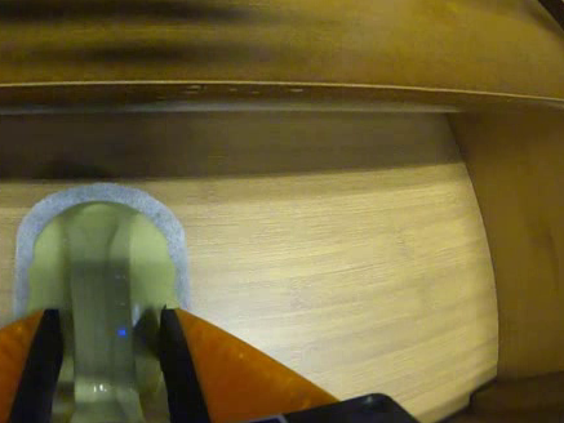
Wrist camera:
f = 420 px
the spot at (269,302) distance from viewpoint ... 8 inches
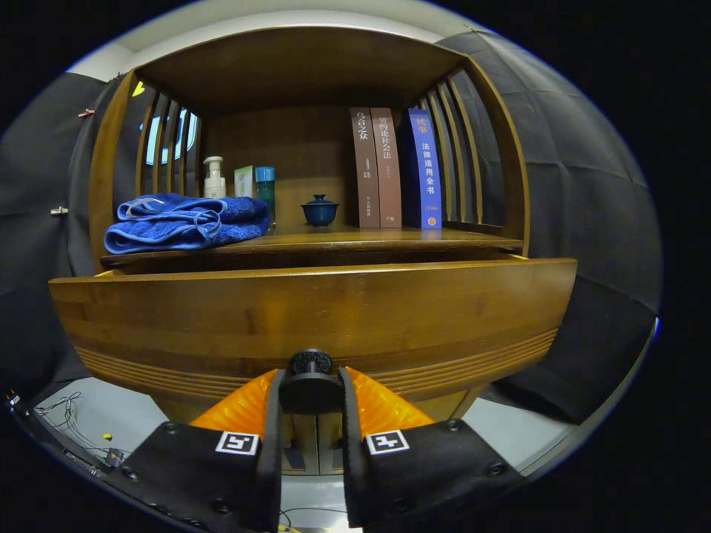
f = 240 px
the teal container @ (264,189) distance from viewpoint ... 16 inches
